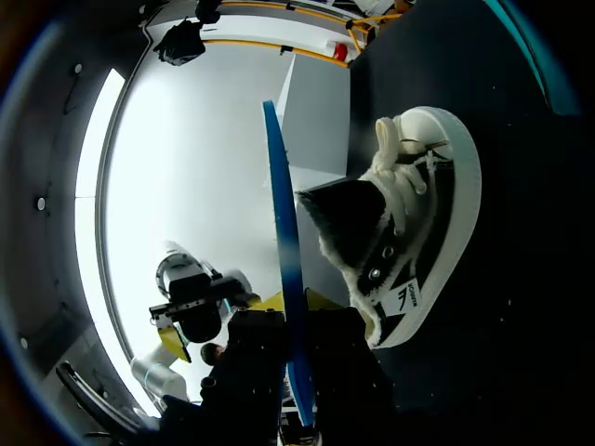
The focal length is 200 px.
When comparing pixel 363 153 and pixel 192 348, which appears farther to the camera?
pixel 192 348

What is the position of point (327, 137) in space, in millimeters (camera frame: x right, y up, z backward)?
(61, 163, -364)

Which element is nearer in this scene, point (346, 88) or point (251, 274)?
point (346, 88)

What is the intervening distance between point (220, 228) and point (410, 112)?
5.327 ft

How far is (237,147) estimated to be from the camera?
149.4cm

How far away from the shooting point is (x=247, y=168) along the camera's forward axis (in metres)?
1.542

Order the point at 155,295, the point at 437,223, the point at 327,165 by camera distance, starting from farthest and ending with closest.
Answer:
the point at 155,295
the point at 327,165
the point at 437,223

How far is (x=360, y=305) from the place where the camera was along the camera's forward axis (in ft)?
0.436

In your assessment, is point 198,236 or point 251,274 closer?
point 198,236

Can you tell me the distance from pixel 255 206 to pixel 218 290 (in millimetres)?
1402

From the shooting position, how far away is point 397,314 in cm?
14.1

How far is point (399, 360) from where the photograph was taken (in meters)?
0.165

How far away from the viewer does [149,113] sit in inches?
50.05

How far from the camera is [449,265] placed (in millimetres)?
127

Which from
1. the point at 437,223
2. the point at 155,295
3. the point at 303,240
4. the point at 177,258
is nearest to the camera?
the point at 437,223

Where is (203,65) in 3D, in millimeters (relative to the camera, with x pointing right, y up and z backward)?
(-898, 1476, -1280)

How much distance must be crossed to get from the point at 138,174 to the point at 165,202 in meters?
0.422

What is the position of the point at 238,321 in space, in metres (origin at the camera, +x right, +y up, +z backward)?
(-0.025, -0.043, -0.073)

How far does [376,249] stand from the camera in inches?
4.90

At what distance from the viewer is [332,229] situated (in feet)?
0.396

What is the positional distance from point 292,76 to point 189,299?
44.5cm

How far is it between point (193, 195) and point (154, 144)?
0.652 m

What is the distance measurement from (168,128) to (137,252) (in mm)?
1202
